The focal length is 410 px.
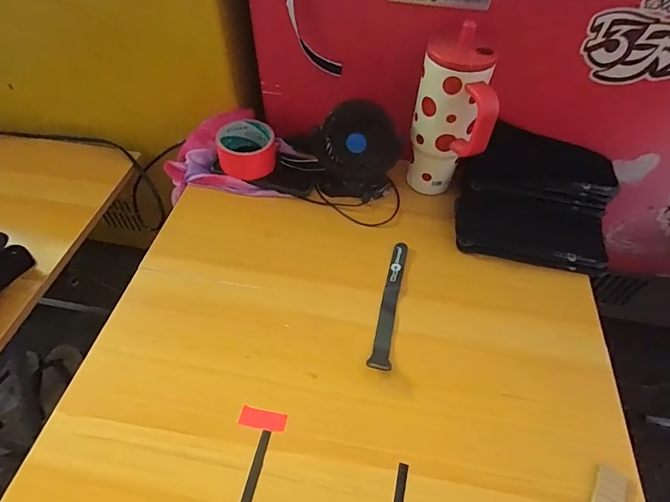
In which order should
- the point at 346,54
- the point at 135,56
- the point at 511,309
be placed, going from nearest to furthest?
the point at 511,309 < the point at 346,54 < the point at 135,56

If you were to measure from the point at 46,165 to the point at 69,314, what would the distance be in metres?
0.446

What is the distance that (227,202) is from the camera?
2.022 ft

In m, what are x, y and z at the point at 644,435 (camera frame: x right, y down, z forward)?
(0.724, 0.431, 0.946)

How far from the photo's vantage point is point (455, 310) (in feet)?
1.657

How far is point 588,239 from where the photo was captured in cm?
58.7

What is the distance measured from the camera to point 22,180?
775mm

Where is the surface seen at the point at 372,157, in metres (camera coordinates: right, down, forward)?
(0.056, -0.139, 0.605)

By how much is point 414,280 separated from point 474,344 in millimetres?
113

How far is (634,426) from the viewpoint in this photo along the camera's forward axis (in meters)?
0.953

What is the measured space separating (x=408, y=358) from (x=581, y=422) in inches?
7.15

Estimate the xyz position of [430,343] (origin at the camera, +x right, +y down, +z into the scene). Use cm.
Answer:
(11.3, 10.9, 47.7)

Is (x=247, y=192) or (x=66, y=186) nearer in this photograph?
(x=247, y=192)

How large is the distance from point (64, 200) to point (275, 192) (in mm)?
464

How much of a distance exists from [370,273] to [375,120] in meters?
0.218

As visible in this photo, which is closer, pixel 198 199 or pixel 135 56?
pixel 198 199

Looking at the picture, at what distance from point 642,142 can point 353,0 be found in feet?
1.501

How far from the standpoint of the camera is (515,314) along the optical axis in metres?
0.488

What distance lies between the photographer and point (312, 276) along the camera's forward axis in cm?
55.6

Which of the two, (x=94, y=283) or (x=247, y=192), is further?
(x=94, y=283)

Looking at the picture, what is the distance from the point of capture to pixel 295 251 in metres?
0.579

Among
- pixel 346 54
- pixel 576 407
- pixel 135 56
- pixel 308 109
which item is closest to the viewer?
pixel 576 407

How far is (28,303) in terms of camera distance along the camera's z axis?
567 mm
